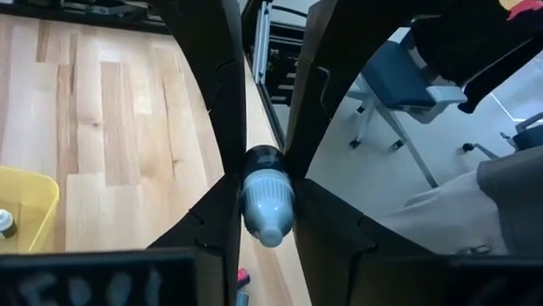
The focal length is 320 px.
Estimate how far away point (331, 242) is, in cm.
7.4
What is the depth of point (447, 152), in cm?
230.6
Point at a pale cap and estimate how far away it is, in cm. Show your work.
Pixel: (266, 202)
Edges: (268, 169), (268, 246)
Size in the image = 246 - 169 = 77 px
Physical size ~ 2.3 cm
Distance from the camera = focal length * physical size / size in the image = 320 * 2.3 / 77 = 9.6 cm
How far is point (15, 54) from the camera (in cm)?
44.7
